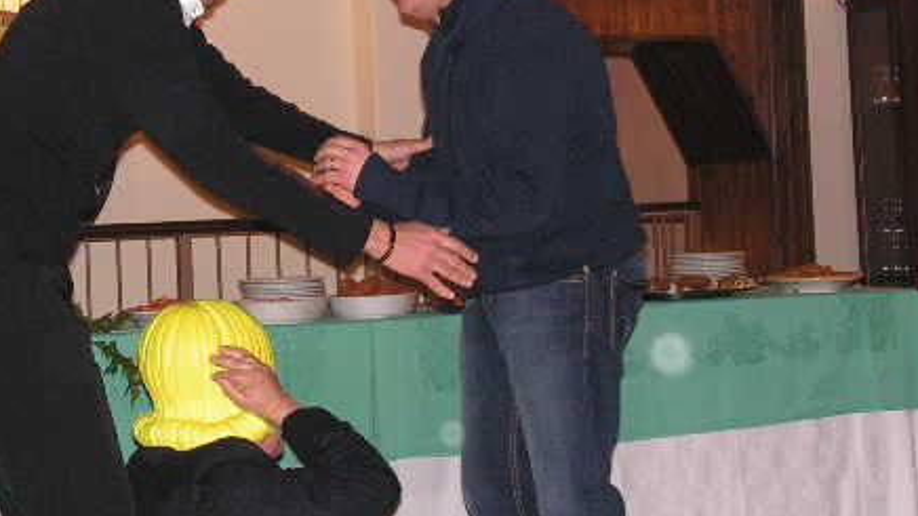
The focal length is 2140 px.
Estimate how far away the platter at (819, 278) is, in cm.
622.8
